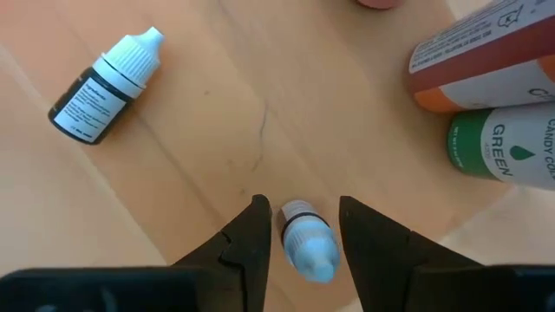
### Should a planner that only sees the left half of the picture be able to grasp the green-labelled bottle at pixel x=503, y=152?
no

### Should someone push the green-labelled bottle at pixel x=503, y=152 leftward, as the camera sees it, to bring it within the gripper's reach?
yes

